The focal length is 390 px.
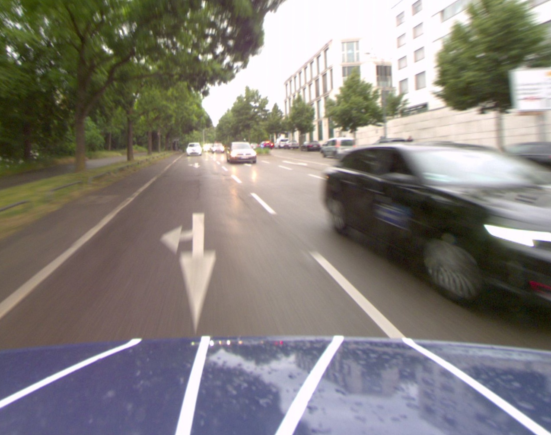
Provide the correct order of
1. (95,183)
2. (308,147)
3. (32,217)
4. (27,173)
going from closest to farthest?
(32,217) → (95,183) → (27,173) → (308,147)

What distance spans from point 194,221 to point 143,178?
31.5ft

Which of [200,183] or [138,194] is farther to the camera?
[200,183]

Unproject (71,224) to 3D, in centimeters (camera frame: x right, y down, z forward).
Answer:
(-416, 19, 758)

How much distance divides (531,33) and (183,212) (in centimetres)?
1966

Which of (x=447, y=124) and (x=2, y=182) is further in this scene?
(x=447, y=124)

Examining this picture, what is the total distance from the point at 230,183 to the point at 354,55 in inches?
2449

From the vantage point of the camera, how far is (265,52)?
43.3 ft

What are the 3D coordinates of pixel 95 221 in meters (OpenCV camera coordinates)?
(-3.82, 0.12, 7.94)

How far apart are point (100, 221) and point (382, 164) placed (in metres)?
5.54

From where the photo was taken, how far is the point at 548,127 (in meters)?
27.2

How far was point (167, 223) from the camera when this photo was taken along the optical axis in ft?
26.0

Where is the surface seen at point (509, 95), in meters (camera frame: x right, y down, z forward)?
(11.86, -6.48, 22.05)

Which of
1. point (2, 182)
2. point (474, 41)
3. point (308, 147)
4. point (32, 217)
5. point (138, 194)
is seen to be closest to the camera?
point (32, 217)

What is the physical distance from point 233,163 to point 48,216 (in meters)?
18.5

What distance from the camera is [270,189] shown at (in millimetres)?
12962

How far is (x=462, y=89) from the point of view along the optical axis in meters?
22.0

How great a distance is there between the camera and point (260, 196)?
1142 centimetres

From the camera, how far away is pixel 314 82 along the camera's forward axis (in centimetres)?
7229

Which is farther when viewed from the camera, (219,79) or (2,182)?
(219,79)

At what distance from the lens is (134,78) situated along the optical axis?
55.7 feet

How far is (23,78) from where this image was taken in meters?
16.6

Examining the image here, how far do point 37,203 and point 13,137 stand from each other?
1712cm
